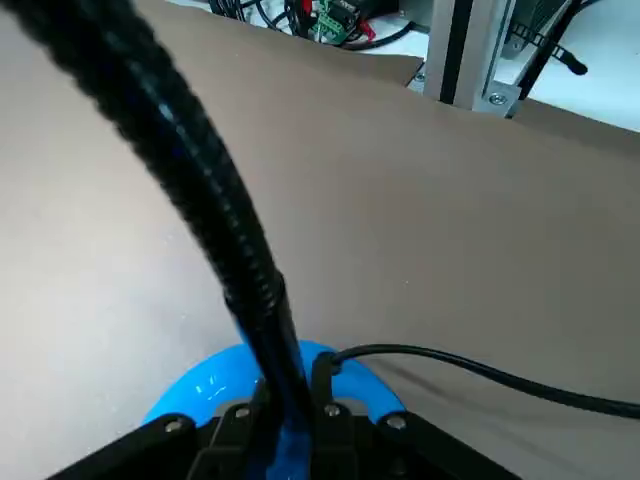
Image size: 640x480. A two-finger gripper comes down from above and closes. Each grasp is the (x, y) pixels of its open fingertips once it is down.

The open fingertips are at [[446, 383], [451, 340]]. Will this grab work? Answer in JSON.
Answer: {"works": true}

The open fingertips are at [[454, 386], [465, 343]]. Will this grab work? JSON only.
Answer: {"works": true}

